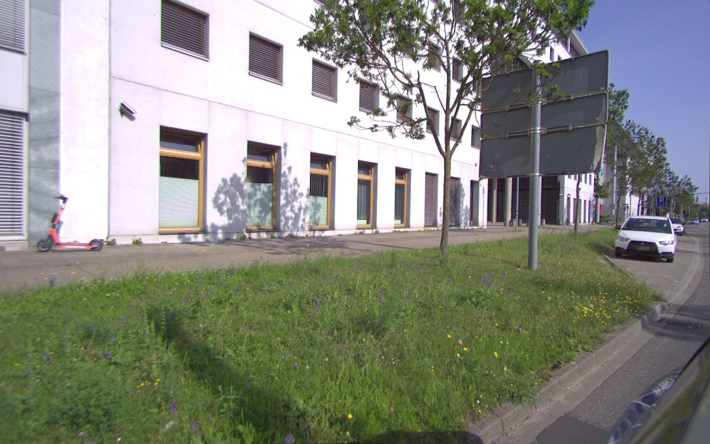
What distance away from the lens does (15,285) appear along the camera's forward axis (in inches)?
183

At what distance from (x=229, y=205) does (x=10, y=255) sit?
544cm

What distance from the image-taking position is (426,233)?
1686cm

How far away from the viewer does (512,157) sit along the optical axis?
9.10 m

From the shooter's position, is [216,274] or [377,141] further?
[377,141]

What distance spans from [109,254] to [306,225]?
710 centimetres

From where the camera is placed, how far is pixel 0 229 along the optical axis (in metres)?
8.06

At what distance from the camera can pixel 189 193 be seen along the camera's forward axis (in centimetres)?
1115

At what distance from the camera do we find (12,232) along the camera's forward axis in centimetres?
826

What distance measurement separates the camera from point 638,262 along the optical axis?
451 inches

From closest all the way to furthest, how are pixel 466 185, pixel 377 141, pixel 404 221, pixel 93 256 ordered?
pixel 93 256 → pixel 377 141 → pixel 404 221 → pixel 466 185

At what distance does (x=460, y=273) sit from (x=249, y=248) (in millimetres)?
5317

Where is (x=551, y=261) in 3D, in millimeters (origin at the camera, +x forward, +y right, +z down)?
(9031, 4942, 1038)

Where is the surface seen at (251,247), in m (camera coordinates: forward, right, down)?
(9.58, -2.57, 0.75)

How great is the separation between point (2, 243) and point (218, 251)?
441 centimetres

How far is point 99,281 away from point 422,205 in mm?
16680

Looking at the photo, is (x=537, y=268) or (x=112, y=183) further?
(x=112, y=183)

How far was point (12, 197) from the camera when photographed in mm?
8255

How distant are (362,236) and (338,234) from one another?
3.32ft

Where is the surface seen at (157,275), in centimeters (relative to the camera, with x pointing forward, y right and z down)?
(507, -266, 77)

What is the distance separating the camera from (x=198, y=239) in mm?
10964

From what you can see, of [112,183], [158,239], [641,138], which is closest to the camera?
[112,183]
